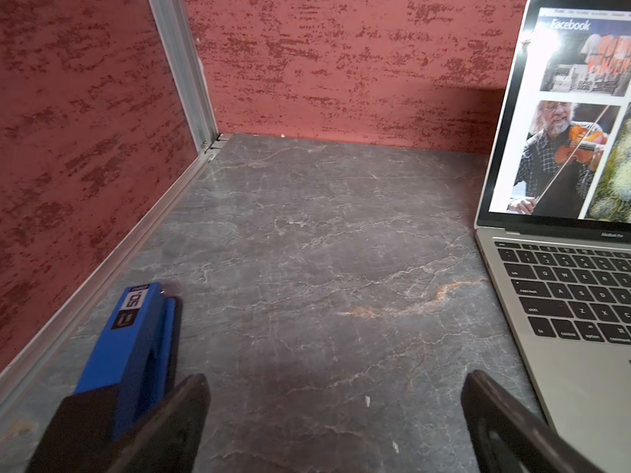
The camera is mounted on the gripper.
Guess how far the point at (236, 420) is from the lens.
18.2 centimetres or so.
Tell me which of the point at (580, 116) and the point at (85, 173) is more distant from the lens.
The point at (85, 173) is deeper.
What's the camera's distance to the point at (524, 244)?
The point at (524, 244) sits about 26.8 centimetres away.
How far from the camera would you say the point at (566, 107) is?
Roughly 23.9 centimetres from the viewpoint.
